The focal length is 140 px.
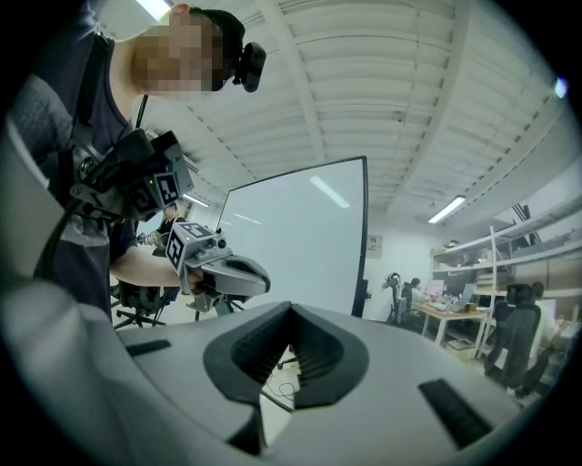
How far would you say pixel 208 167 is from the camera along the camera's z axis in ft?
9.745

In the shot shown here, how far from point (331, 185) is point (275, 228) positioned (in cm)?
38.4

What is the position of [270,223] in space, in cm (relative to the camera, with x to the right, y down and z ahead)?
(-11.2, -4.1, 80.8)

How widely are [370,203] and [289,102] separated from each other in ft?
9.715

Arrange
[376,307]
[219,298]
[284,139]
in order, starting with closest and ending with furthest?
[219,298]
[284,139]
[376,307]

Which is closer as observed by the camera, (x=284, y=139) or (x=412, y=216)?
(x=284, y=139)

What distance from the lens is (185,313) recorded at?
163.5 cm

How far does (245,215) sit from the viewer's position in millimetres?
991

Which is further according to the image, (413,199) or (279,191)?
(413,199)

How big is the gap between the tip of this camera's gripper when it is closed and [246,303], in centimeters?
76.4

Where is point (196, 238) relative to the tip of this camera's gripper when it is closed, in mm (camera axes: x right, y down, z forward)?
(-146, -39, 95)

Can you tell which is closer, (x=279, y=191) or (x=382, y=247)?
(x=279, y=191)

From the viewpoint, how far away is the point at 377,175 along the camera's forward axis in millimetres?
2184

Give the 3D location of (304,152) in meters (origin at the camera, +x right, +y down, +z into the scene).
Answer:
(0.250, -1.316, 2.129)

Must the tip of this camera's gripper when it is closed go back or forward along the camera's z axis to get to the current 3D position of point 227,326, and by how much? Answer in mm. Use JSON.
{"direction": "back", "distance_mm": 41}

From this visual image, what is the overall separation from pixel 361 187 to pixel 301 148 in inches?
74.59

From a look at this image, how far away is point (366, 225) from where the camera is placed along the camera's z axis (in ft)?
1.667

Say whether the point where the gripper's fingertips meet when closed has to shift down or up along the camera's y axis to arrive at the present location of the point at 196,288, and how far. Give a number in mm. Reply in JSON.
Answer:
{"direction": "down", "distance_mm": 43}

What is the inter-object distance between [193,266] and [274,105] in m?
2.017

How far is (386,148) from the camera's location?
5.200 feet

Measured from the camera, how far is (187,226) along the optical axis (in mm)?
219

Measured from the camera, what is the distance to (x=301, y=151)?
2.118m

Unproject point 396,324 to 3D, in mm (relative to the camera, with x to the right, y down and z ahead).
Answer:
(1635, 1433, 1519)

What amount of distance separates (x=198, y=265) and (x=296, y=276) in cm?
48.5

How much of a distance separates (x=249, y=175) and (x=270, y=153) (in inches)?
38.55

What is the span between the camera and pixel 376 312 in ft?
8.868

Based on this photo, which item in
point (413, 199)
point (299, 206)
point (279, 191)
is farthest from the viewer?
point (413, 199)
